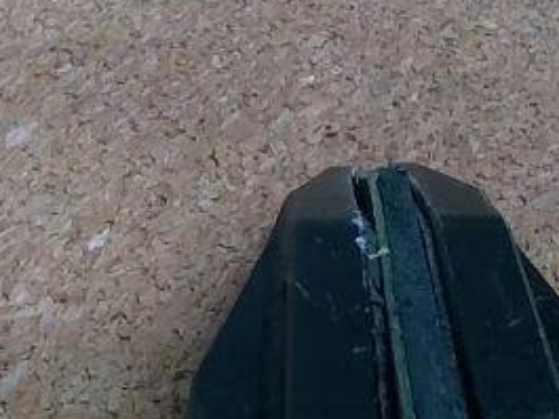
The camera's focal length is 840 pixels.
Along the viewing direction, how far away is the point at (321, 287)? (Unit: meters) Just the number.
0.070
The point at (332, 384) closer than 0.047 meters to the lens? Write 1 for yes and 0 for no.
0
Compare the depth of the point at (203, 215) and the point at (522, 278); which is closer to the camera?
point at (522, 278)
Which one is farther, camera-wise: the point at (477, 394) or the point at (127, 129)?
point at (127, 129)
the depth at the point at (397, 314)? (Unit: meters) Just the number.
0.069
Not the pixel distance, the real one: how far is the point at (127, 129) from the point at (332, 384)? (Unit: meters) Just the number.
0.071
